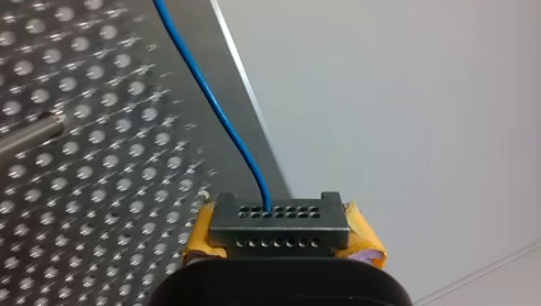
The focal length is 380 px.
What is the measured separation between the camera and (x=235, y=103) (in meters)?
0.288

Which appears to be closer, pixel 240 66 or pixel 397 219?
pixel 240 66

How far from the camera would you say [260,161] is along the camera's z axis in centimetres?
30.4

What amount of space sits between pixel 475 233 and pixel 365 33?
0.236 metres

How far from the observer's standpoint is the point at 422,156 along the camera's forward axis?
13.88 inches

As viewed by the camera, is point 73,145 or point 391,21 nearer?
point 73,145

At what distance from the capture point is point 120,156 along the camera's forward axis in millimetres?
284

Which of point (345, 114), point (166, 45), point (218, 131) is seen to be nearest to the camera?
point (166, 45)

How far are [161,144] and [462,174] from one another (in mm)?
278

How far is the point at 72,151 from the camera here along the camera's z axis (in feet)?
0.907

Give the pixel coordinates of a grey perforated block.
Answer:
[278,223]

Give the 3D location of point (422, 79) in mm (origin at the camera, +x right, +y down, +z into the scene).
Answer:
(129, -72, 331)

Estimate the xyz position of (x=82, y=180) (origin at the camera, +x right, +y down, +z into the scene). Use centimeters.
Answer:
(-13.9, 1.2, 28.3)

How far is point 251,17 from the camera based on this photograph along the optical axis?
0.287 meters

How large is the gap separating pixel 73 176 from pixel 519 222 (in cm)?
42.6

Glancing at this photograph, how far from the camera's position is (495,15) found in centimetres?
33.1

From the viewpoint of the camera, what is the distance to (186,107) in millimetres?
283

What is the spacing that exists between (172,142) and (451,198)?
26.6cm
